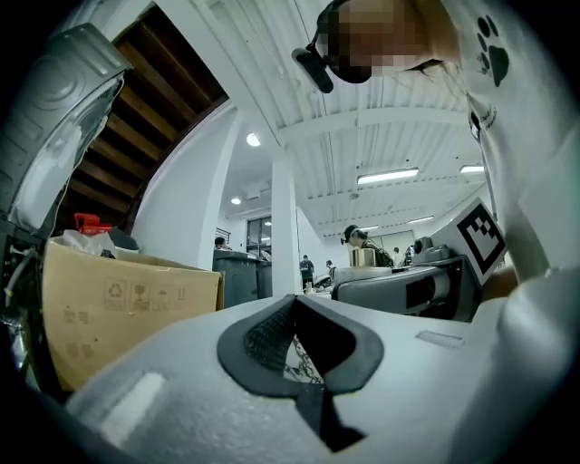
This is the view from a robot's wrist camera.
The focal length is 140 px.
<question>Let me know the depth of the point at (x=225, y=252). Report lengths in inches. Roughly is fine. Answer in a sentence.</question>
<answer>The point at (x=225, y=252) is at a depth of 35 in.</answer>
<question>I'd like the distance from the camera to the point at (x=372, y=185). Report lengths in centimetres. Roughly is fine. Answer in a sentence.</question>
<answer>The camera sees the point at (x=372, y=185) at a depth of 276 cm.</answer>
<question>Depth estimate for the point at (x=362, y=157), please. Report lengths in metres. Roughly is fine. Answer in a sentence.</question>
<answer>From the lens, the point at (x=362, y=157) is about 2.02 m away.</answer>
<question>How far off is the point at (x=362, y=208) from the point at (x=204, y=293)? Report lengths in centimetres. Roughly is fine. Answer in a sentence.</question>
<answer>The distance of the point at (x=204, y=293) from the point at (x=362, y=208) is about 416 cm.</answer>
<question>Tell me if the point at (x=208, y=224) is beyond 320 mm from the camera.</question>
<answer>yes</answer>
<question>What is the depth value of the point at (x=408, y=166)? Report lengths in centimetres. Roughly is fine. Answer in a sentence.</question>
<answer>The depth of the point at (x=408, y=166) is 209 cm.</answer>
